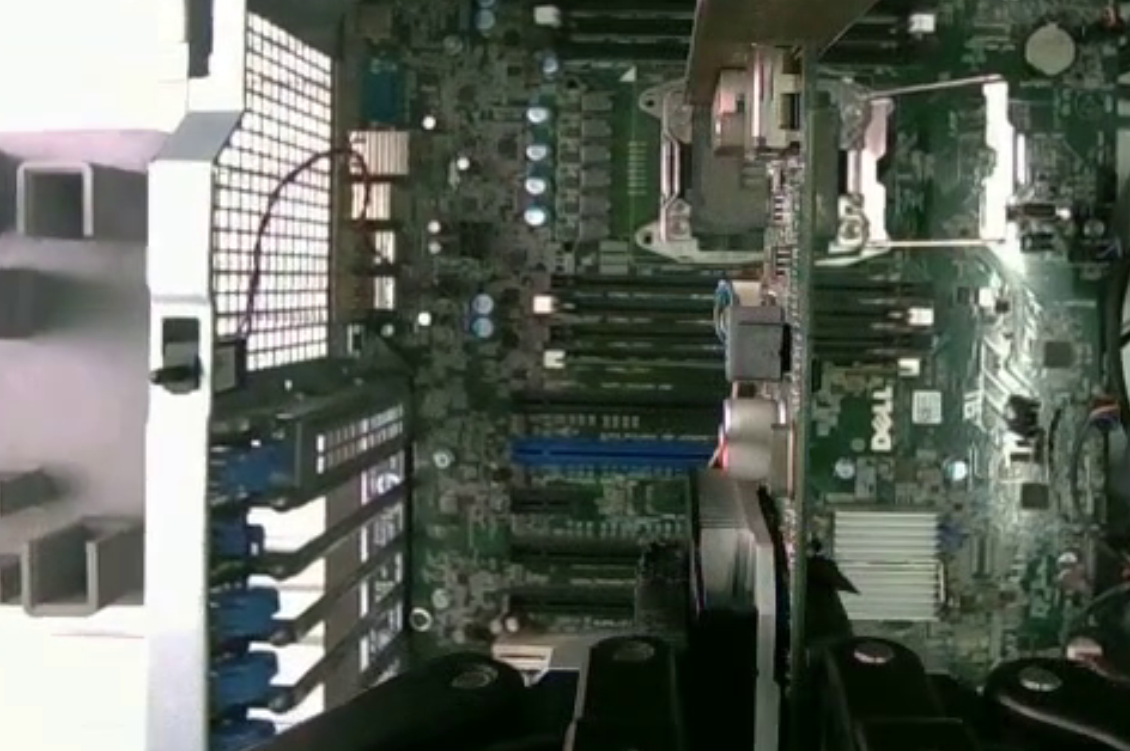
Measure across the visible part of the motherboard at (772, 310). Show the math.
True span ≈ 29.8 cm
Edges: (350, 297), (1094, 321)
Span in the image = √((1094 − 350)² + (321 − 297)²) = 744 px
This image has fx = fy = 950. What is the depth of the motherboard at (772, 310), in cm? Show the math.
Distance = focal length × true span ÷ span in the image = 950 × 29.8 ÷ 744 = 38.1 cm
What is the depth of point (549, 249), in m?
0.386
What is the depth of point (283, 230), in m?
0.313
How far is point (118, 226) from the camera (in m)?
0.381
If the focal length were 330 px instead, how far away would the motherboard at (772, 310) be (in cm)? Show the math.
Distance = focal length × true span ÷ span in the image = 330 × 29.8 ÷ 744 = 13.2 cm
